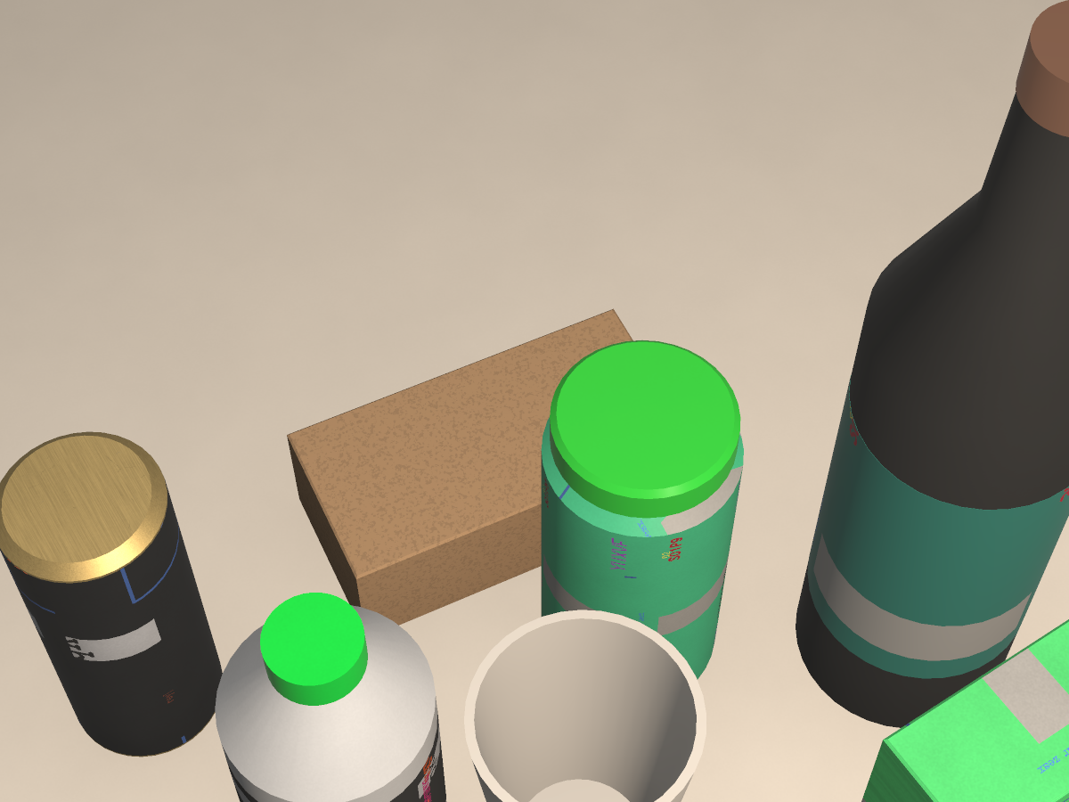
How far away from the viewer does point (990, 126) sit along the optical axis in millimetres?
848

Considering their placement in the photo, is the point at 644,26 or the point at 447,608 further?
the point at 644,26

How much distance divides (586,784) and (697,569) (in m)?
0.103

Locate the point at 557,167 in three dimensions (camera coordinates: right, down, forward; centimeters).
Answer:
(1.0, -10.1, 83.6)

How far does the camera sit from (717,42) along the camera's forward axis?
87.8 centimetres

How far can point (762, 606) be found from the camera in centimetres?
71.6

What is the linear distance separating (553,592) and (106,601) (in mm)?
149

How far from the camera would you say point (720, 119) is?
0.851 m

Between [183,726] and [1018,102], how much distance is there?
0.361 meters

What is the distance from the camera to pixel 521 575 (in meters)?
0.724

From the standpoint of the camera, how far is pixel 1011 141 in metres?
0.483

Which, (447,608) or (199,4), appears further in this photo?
(199,4)

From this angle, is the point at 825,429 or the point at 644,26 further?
the point at 644,26

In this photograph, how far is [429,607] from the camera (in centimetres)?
71.1

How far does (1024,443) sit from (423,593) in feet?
0.811

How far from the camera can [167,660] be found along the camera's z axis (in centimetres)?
63.4

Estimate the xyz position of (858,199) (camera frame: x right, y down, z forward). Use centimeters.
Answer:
(13.8, -8.6, 82.6)
